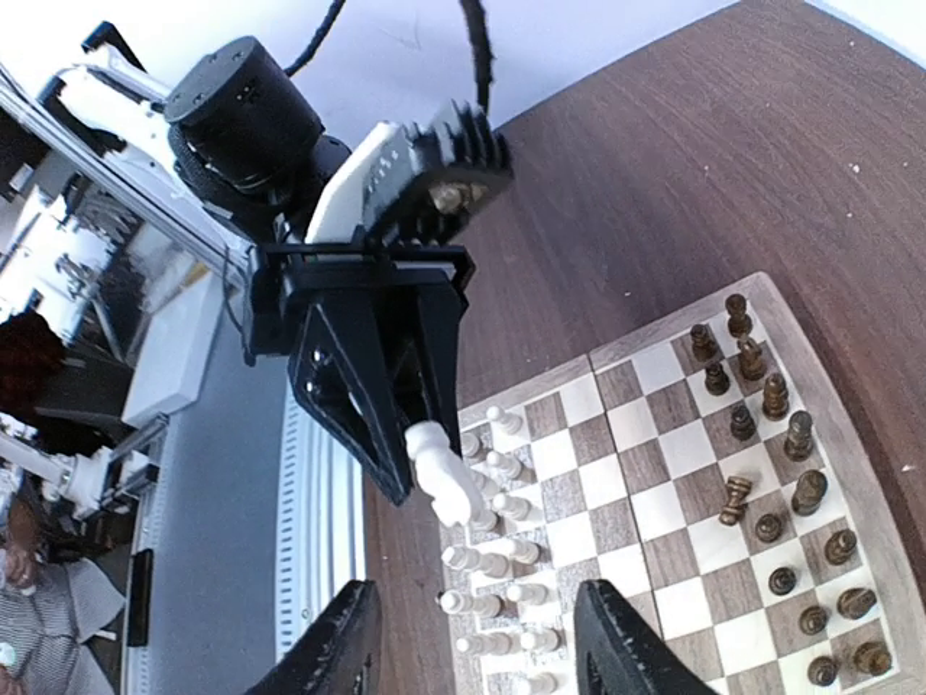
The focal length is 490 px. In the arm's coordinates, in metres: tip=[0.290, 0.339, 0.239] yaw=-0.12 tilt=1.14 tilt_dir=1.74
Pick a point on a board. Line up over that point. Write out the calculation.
Board: pixel (625, 445)
Where the gripper would land: (677, 624)
Gap right in the picture ≈ -0.010 m
Gap up in the picture ≈ 0.117 m
Picture right, in the arm's axes = (cos(yaw), sin(yaw)) = (cos(-0.12), sin(-0.12)) = (0.993, -0.120)
Picture up, in the arm's axes = (-sin(yaw), cos(yaw)) = (0.120, 0.993)
Move = gap right × picture right + gap up × picture up = -0.010 × (0.993, -0.120) + 0.117 × (0.120, 0.993) = (0.004, 0.117) m
Target = tip + move = (0.290, 0.339) + (0.004, 0.117) = (0.294, 0.456) m
Length of the move = √(0.004² + 0.117²) = 0.117 m
Lined up already (within 0.02 m)? 0.117 ≥ 0.02, so no
